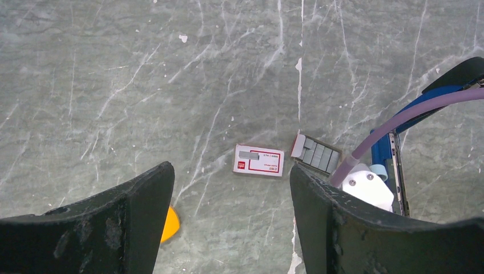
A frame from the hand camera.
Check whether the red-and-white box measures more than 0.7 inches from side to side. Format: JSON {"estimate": true}
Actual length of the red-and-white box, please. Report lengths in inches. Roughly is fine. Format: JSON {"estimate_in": 3}
